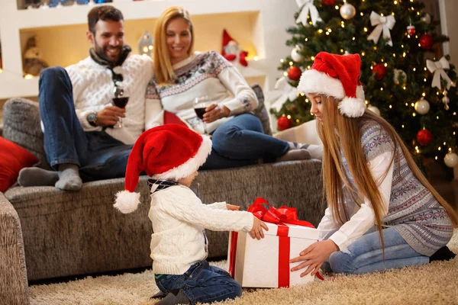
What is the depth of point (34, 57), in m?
4.684
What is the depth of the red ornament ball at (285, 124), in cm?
422.3
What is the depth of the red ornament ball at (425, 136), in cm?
388.1
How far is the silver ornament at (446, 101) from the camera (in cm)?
402.0
